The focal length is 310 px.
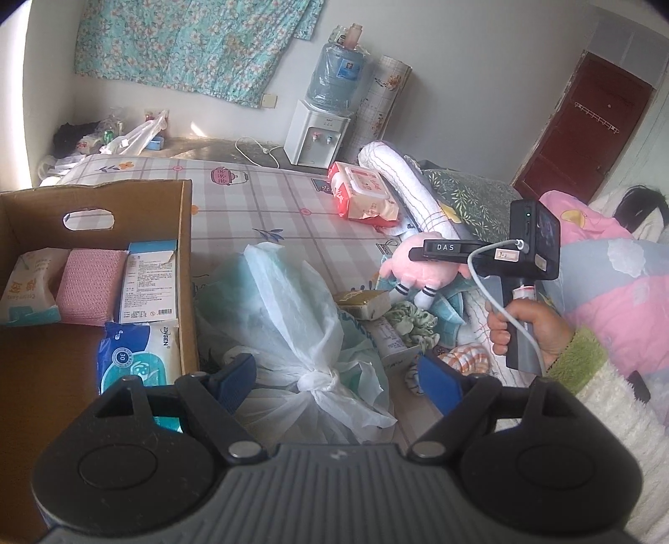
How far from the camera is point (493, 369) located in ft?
1.35

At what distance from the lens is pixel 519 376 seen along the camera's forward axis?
0.39m

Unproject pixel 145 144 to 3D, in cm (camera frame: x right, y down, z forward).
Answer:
(-98.9, -72.7, 125.2)

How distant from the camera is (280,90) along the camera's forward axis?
5.022 feet

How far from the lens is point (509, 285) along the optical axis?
12.88 inches

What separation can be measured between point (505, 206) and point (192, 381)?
0.85 m

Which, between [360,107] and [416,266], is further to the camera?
[360,107]

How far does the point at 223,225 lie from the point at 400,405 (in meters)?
0.37

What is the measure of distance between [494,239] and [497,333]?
0.35m

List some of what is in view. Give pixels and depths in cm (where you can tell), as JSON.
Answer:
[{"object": "water dispenser", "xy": [318, 134]}, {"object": "blue wipes pack", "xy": [134, 356], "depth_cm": 23.7}, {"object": "toy", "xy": [422, 272], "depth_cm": 39.7}, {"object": "pink quilt", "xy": [606, 268], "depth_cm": 46.0}, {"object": "cardboard box", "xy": [184, 234], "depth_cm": 26.8}, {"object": "knotted white plastic bag", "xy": [284, 318], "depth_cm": 25.6}]

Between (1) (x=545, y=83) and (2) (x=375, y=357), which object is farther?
(1) (x=545, y=83)

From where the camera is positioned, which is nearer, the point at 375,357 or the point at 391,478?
the point at 391,478

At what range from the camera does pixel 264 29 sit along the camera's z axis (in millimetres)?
1201

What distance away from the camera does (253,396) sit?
0.748 ft

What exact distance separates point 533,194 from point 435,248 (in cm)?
276.5

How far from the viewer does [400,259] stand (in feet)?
1.35

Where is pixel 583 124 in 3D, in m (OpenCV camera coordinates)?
(2.113, -1.398, 1.784)

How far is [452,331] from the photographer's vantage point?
437 mm
